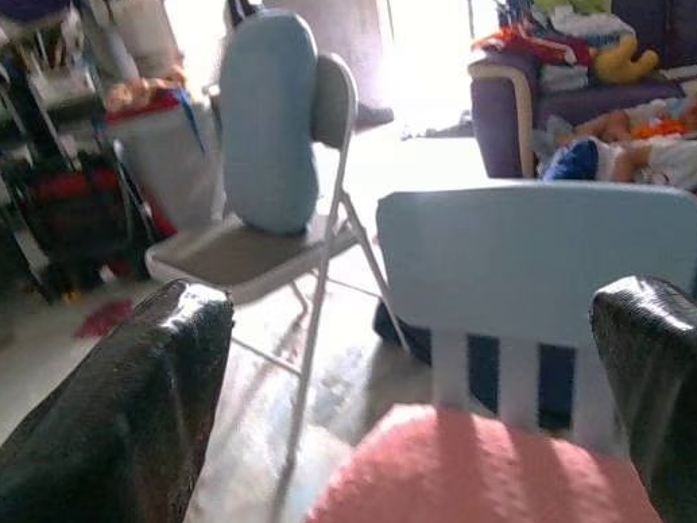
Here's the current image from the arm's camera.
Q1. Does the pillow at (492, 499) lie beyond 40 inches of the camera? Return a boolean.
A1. False

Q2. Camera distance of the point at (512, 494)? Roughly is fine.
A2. 56 centimeters.

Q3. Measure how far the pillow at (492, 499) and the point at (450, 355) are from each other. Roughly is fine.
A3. 19 centimeters.

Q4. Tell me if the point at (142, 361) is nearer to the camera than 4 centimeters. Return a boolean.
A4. False

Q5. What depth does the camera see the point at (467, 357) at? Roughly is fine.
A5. 69 centimeters.

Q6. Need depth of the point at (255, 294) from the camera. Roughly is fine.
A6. 99 centimeters.

